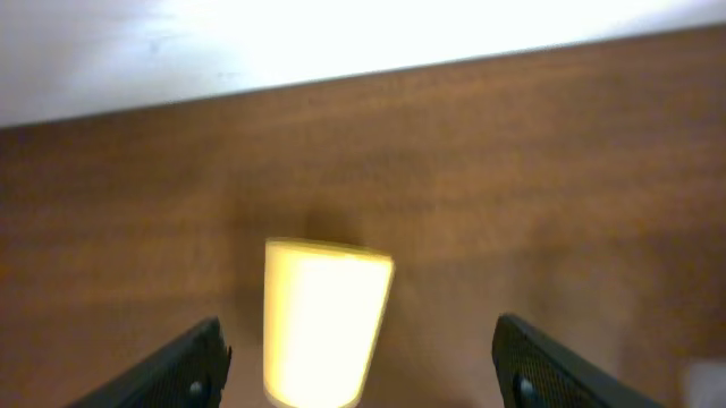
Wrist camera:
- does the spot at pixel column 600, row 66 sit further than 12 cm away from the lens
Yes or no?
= Yes.
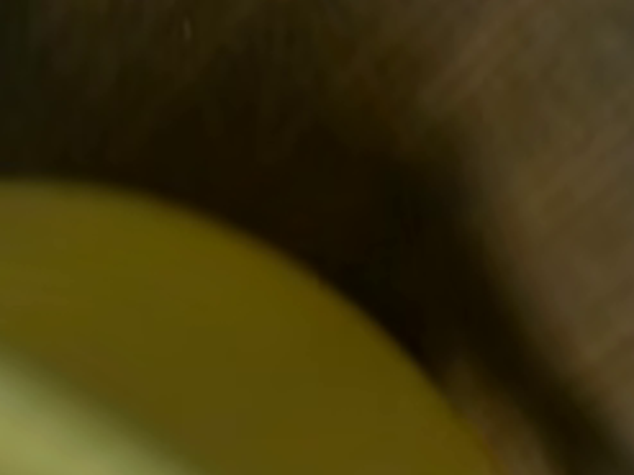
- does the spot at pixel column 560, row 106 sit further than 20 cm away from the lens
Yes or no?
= No.
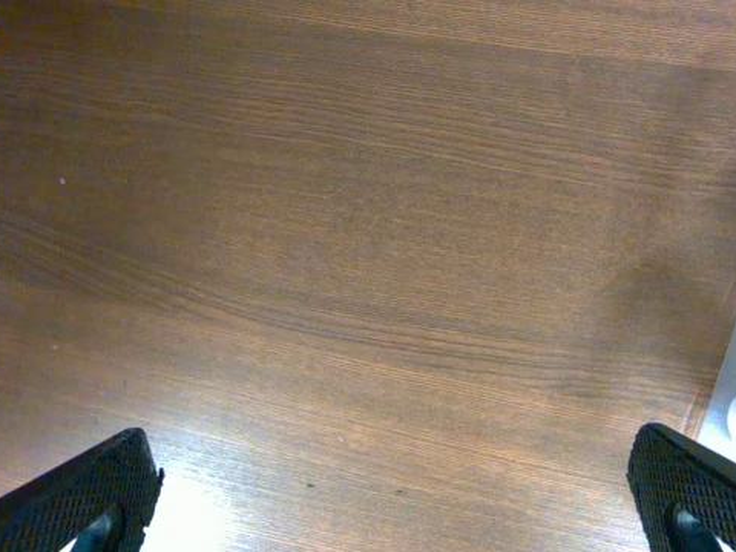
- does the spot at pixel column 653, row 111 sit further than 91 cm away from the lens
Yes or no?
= No.
